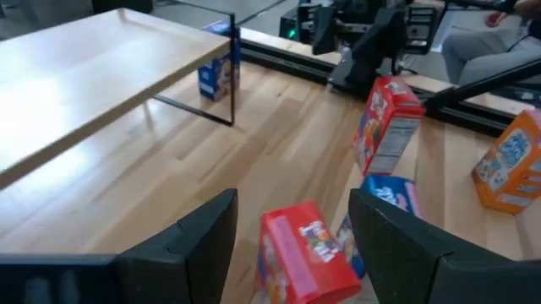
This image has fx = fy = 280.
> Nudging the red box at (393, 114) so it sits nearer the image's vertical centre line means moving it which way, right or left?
Left
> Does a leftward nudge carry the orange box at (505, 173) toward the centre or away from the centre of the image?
Toward the centre
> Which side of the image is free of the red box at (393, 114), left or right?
Left
